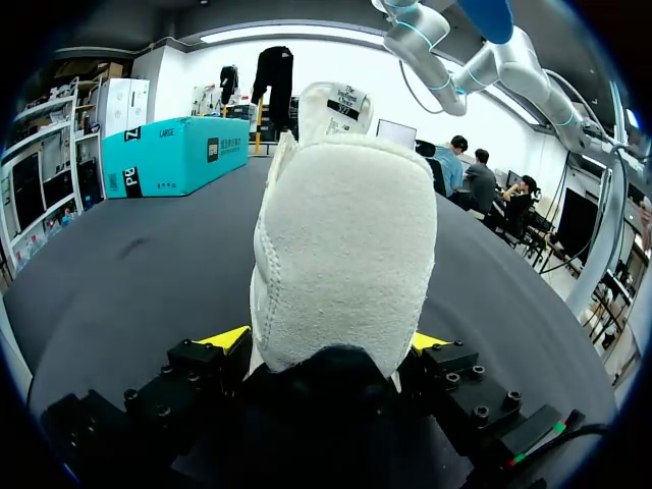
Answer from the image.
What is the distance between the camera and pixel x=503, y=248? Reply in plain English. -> From where the picture was taken, pixel x=503, y=248 is about 32.7 cm away.
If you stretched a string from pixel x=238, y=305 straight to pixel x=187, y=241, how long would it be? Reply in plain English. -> In the real scene, pixel x=238, y=305 and pixel x=187, y=241 are separated by 12.3 cm, point to point.
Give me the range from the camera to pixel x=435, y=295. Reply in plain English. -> The z-distance from the camera to pixel x=435, y=295 is 18.4 cm.
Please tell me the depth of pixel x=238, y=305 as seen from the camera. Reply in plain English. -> Pixel x=238, y=305 has a depth from the camera of 15.0 cm.
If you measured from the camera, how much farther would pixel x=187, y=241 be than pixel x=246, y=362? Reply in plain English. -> Seen from the camera, pixel x=187, y=241 lies further off than pixel x=246, y=362 by about 12.9 cm.
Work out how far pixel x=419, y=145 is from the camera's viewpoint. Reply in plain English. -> Measured from the camera, pixel x=419, y=145 is 182.4 cm away.
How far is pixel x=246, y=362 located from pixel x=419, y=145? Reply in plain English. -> The Euclidean distance from pixel x=246, y=362 to pixel x=419, y=145 measures 228.3 cm.
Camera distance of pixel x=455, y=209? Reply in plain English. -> In this image, the depth of pixel x=455, y=209 is roughly 50.8 cm.
